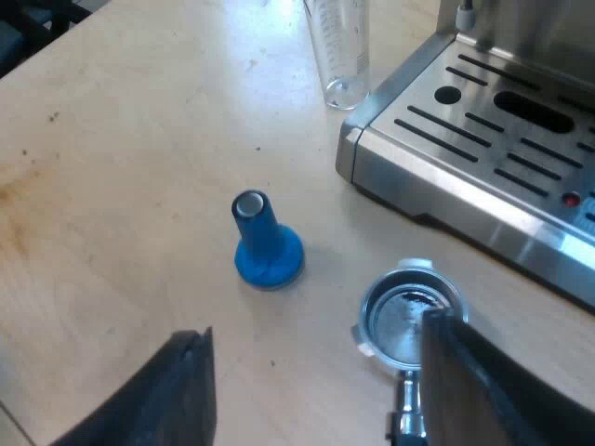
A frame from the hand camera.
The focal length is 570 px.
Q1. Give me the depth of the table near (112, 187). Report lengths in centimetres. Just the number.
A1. 48.4

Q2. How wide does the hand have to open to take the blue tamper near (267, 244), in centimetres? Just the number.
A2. 4.4

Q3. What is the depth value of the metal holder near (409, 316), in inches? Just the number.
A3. 13.0

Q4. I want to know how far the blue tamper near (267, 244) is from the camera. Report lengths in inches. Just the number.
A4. 14.8

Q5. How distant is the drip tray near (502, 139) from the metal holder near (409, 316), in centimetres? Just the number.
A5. 13.9

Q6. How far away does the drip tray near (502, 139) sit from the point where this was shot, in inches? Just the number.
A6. 14.9

